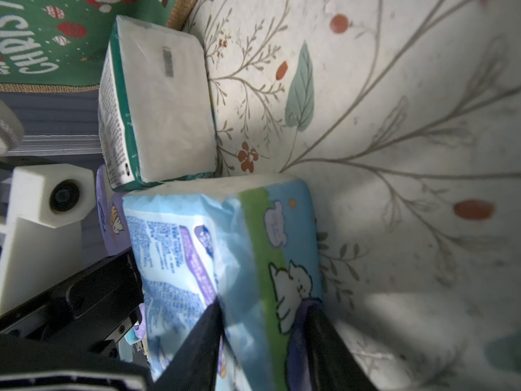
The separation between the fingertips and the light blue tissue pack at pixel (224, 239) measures 4.5 cm.
